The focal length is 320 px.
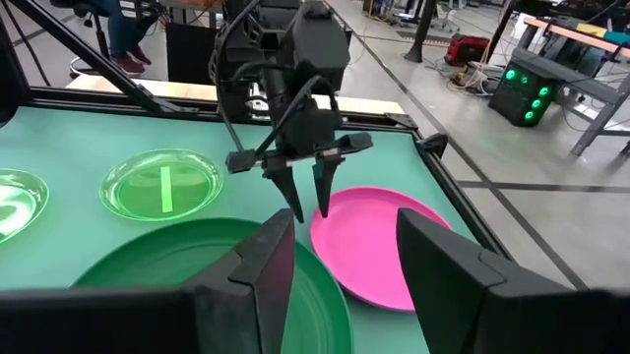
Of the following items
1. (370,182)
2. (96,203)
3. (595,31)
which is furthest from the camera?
(595,31)

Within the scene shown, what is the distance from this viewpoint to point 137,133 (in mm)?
571

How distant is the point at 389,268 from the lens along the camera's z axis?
1.308ft

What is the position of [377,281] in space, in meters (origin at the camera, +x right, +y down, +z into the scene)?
(0.076, 0.124, 0.379)

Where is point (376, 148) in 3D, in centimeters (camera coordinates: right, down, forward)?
(12.7, -5.7, 64.0)

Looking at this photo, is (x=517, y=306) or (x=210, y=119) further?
(x=210, y=119)

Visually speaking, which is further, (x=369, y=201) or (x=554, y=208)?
(x=554, y=208)

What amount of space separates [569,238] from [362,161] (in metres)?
1.949

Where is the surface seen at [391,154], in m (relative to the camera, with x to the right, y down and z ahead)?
(0.153, -0.044, 0.627)

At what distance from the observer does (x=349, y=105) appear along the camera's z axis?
2.627ft

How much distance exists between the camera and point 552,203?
2.152m

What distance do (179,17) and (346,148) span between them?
84.74 inches

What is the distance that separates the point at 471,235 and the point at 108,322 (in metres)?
0.514

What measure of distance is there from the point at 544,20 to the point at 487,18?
59.08 inches

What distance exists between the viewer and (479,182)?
87.54 inches

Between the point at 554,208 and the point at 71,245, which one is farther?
the point at 554,208

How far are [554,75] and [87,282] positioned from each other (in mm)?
3735

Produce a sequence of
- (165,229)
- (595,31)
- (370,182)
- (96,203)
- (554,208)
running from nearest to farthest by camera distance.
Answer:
(165,229) < (96,203) < (370,182) < (554,208) < (595,31)

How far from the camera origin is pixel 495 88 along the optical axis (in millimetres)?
3800

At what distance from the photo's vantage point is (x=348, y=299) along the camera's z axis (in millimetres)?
362

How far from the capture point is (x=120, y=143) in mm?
539

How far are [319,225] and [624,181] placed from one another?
3264 mm

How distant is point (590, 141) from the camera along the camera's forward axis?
9.212ft
